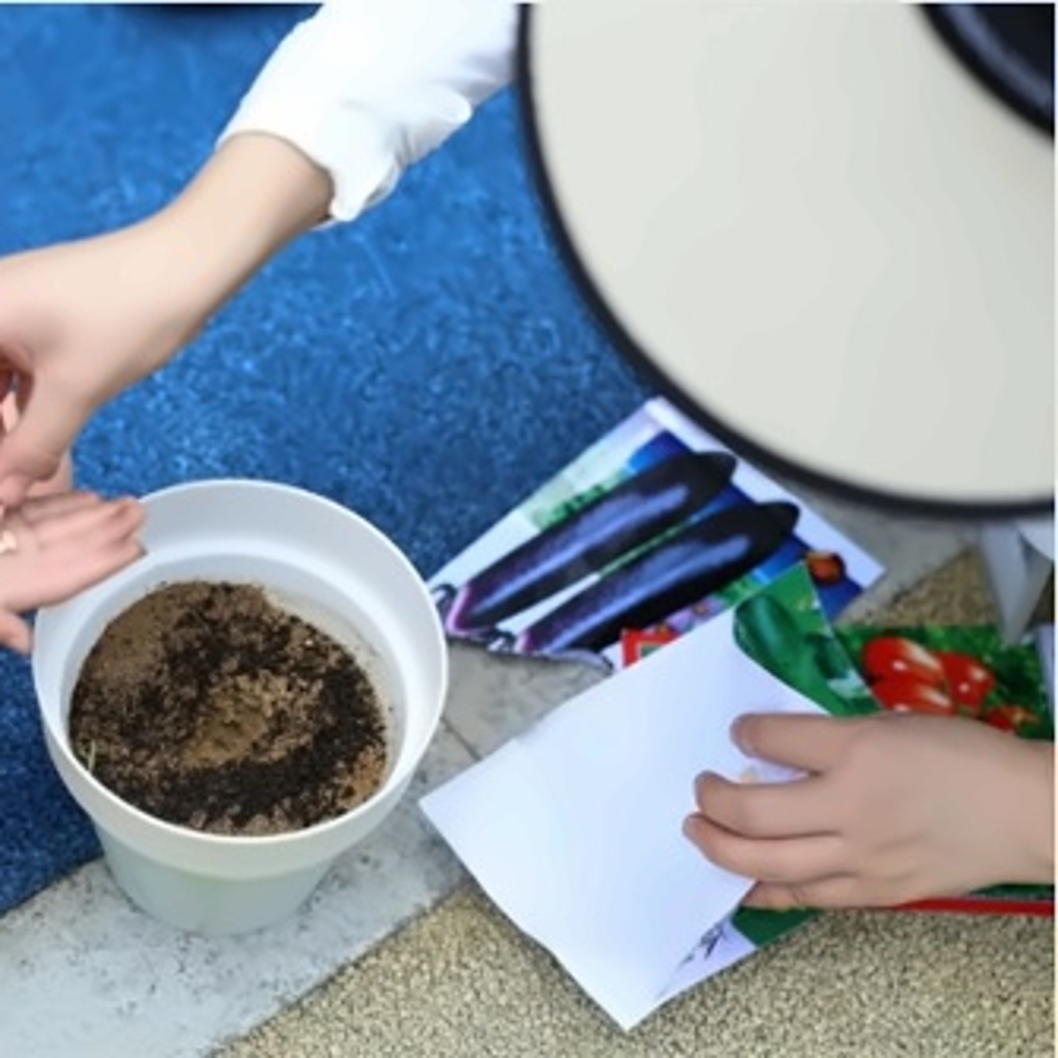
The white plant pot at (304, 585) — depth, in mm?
1170 mm.
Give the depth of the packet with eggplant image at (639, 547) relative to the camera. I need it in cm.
127.4 cm.
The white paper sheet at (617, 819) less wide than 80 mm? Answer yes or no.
No.
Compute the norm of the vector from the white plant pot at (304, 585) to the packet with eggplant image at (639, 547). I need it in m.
0.177 m.
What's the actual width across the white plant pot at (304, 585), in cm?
17.2 cm.
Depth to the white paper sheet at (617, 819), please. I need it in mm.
1188 mm.
